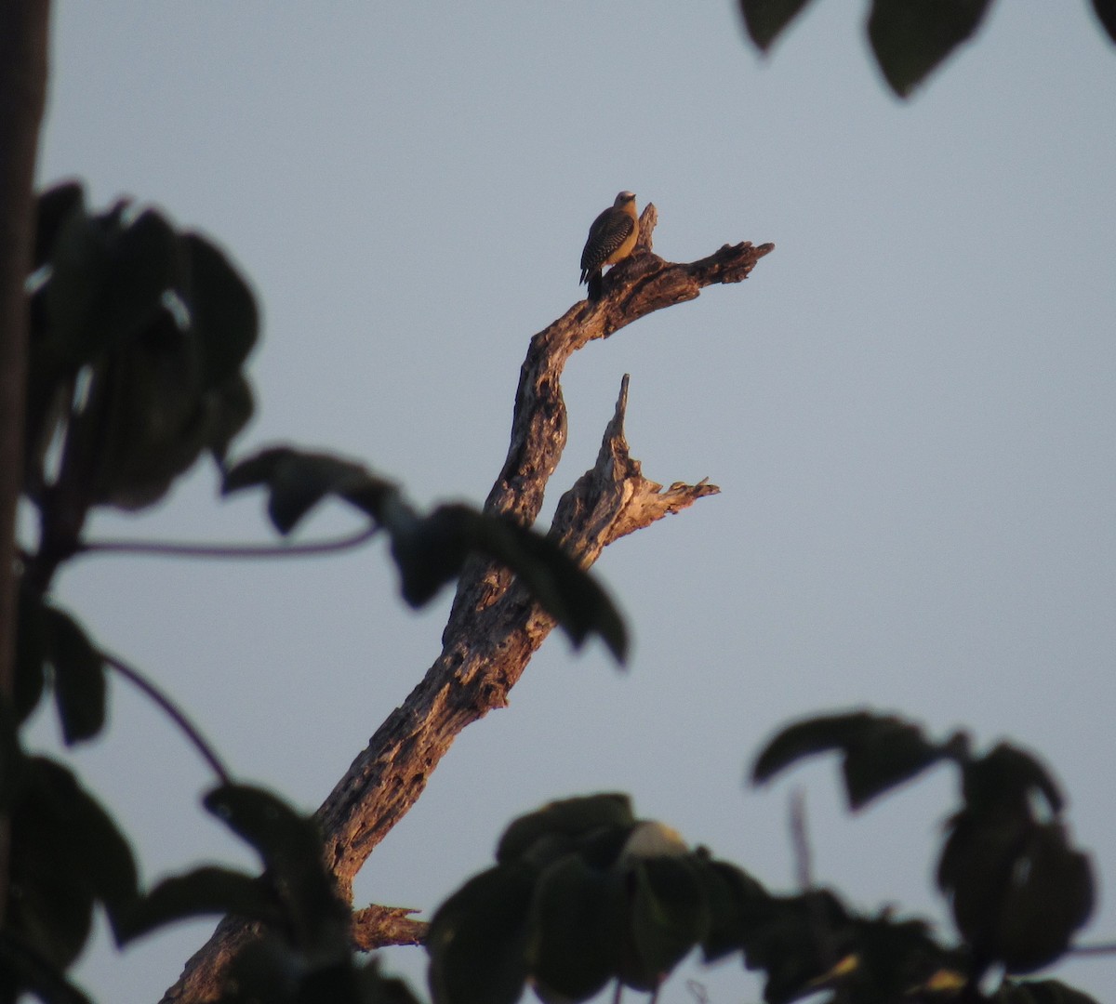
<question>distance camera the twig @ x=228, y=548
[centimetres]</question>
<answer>Looks like 166.6 cm.</answer>
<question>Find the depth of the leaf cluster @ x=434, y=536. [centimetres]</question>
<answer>It's roughly 162.0 cm from the lens.</answer>
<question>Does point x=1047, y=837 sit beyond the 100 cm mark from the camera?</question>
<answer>Yes.</answer>
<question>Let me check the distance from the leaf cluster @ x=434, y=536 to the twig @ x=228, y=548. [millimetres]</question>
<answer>I'd say 181 mm.</answer>
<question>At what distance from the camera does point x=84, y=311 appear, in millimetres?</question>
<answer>The depth is 1649 mm.</answer>
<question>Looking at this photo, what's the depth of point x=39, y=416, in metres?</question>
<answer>The depth is 1.695 m.</answer>
